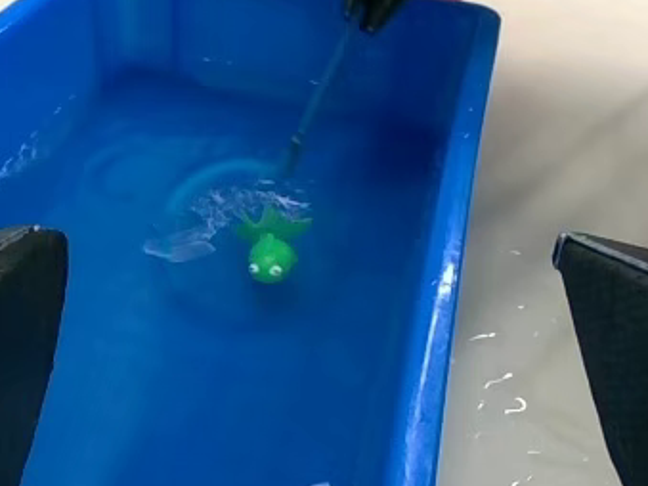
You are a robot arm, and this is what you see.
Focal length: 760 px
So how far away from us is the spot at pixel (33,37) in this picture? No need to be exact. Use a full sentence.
The distance between the lens and the spot at pixel (33,37) is 30 centimetres.
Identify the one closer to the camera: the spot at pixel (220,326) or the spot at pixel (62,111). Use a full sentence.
Between the spot at pixel (62,111) and the spot at pixel (220,326), the nearer to the camera turns out to be the spot at pixel (220,326).
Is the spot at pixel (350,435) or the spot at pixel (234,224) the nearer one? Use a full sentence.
Measured from the camera, the closer of the spot at pixel (350,435) and the spot at pixel (234,224) is the spot at pixel (350,435).
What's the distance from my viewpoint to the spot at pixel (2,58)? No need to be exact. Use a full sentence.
From the viewpoint of this photo, the spot at pixel (2,58) is 28 centimetres away.
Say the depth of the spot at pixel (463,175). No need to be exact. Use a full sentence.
The spot at pixel (463,175) has a depth from the camera of 25 centimetres.
